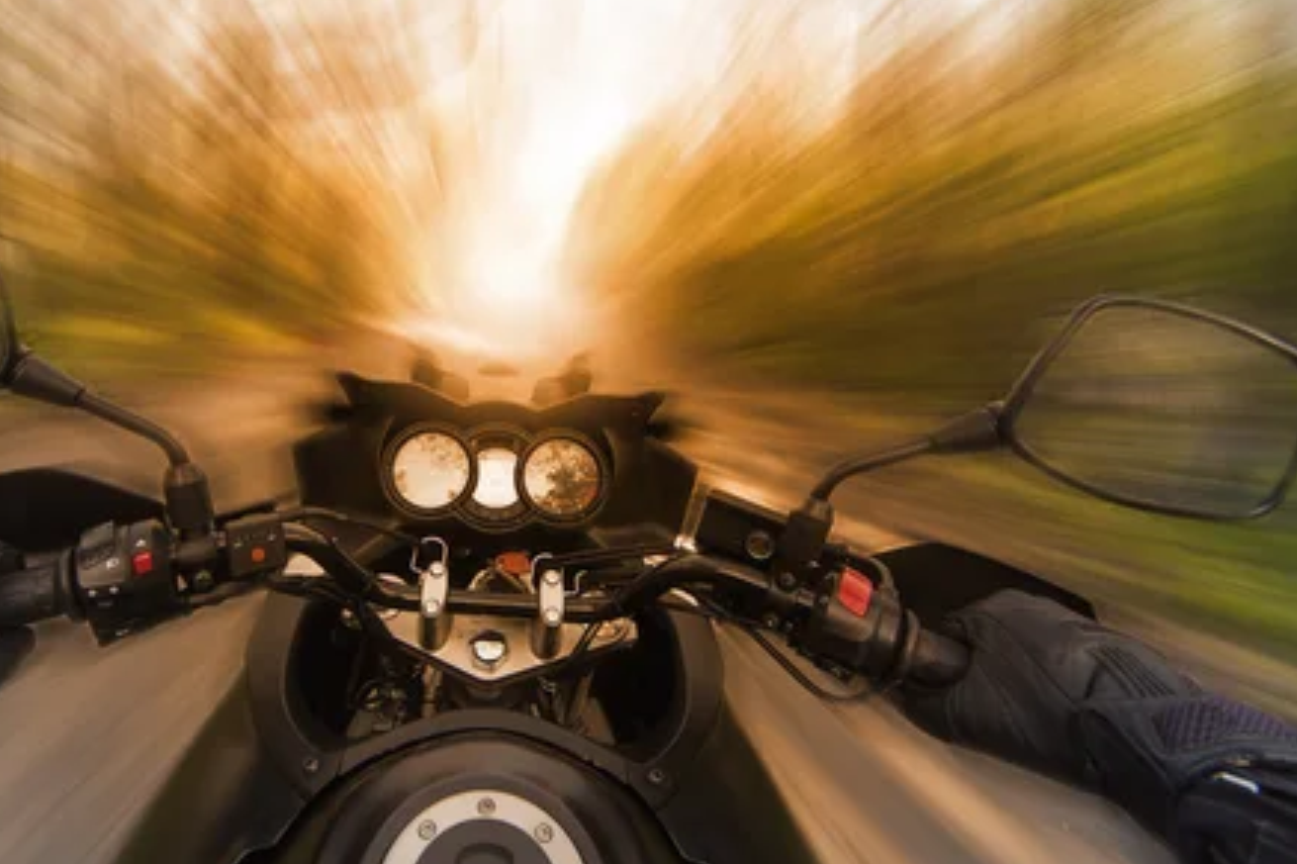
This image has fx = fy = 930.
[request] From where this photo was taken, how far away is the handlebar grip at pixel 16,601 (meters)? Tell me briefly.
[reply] About 0.53m.
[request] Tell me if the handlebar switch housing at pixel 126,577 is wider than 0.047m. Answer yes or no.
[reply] yes
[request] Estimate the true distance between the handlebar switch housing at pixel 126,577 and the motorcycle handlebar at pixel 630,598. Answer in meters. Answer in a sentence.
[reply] I get 0.29m.
